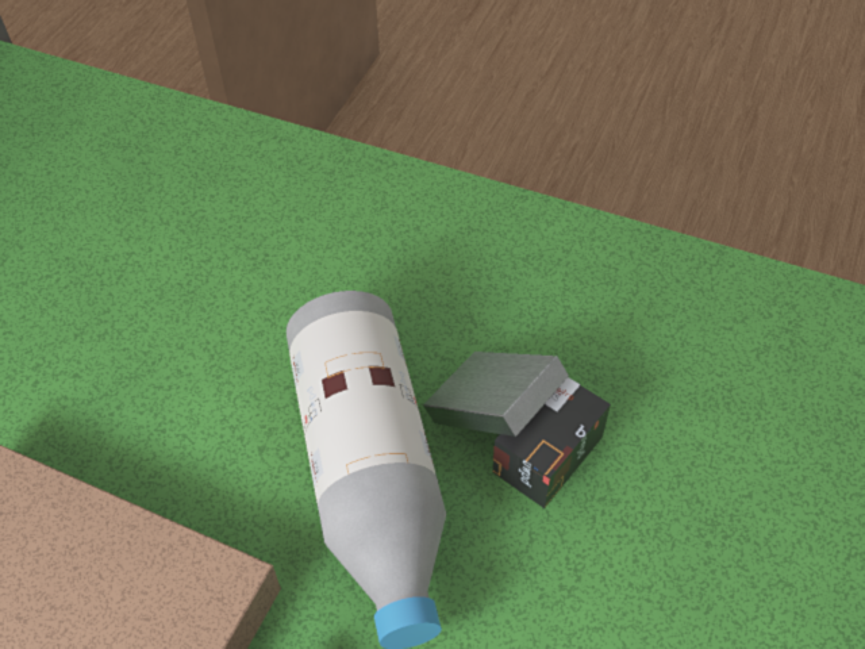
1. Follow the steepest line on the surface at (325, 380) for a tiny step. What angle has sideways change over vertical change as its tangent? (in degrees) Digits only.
60
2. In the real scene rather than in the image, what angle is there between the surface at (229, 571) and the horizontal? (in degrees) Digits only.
0
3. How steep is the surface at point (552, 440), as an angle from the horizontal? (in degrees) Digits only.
0
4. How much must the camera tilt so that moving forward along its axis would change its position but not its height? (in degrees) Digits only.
53
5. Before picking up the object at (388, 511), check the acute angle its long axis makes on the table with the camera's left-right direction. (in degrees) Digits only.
77
